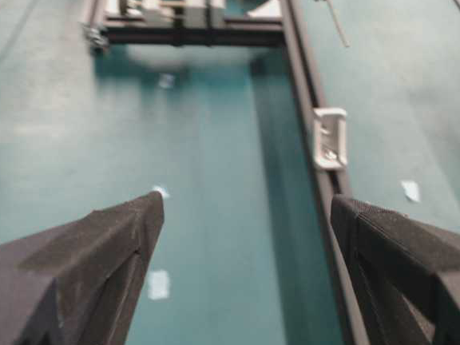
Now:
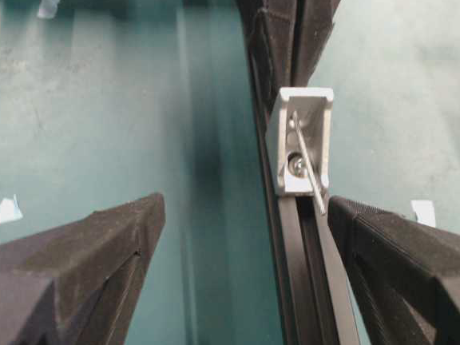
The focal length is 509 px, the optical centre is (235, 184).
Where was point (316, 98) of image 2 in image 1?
[335, 115]
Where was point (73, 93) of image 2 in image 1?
[188, 126]
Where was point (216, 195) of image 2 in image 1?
[279, 180]
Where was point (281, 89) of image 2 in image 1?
[315, 109]
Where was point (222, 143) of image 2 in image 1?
[280, 152]
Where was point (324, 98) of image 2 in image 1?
[340, 114]
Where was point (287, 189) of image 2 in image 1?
[321, 165]
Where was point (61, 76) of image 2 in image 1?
[180, 117]
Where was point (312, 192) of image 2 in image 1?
[337, 167]
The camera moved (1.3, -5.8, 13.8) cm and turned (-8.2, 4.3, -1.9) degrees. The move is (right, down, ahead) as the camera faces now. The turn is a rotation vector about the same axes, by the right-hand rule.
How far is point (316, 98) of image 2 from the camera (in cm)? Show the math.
Match in image 1: (335, 115)
Lens distortion: small
Without the rotation = (335, 115) rotated by (8.2, -4.3, 1.9) degrees = (302, 43)
Shift in y = 43 - 98 = -55 px
Pixels from centre = 43 - 184 = -141 px
Depth = (focal length × move down - pixels from centre × move ahead) / shift = (509 × (-5.8) - (-141) × 13.8) / (-55) = (-2952.2 - (-1945.8)) / (-55) = -1006.4 / (-55) = 18.3 cm
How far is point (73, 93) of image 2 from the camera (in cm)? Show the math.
Match in image 1: (188, 126)
Lens distortion: small
Without the rotation = (188, 126) rotated by (8.2, -4.3, 1.9) degrees = (150, 47)
Shift in x = 150 - 73 = 77 px
Pixels from centre = 150 - 235 = -85 px
Depth = (focal length × move right - pixels from centre × move ahead) / shift = (509 × 1.3 - (-85) × 13.8) / 77 = (661.7 - (-1173)) / 77 = 1834.7 / 77 = 23.8 cm
